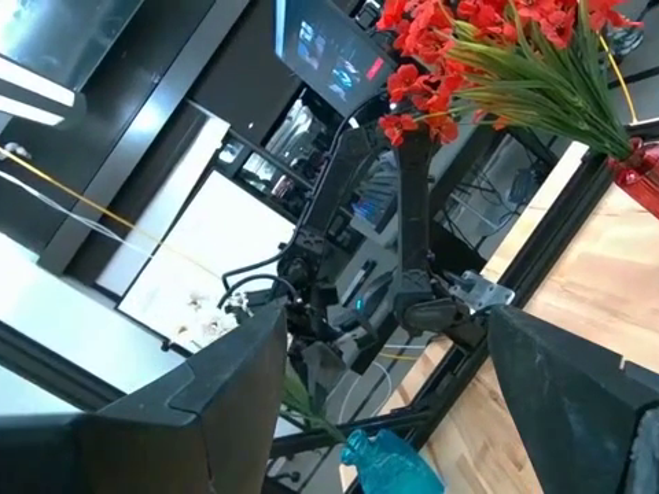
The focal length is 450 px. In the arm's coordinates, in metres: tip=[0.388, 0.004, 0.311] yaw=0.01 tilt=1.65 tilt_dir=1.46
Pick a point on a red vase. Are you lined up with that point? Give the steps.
Red vase: at (656, 179)
Where the gripper would land, going straight down: below the image
Gap right in the image: about 0.172 m
Gap up in the image: about 0.309 m
Image right, in the arm's axes = (cos(yaw), sin(yaw)) = (cos(0.01), sin(0.01)) = (1.000, 0.010)
Image up, in the arm's axes = (-sin(yaw), cos(yaw)) = (-0.010, 1.000)
Move = gap right * image right + gap up * image up = 0.172 * (1.000, 0.010) + 0.309 * (-0.010, 1.000) = (0.169, 0.311) m
Goal = tip + move = (0.388, 0.004) + (0.169, 0.311) = (0.557, 0.315) m
Length of the move = sqrt(0.169^2 + 0.311^2) = 0.354 m
Lined up (within 0.02 m)? 0.354 >= 0.02, so no
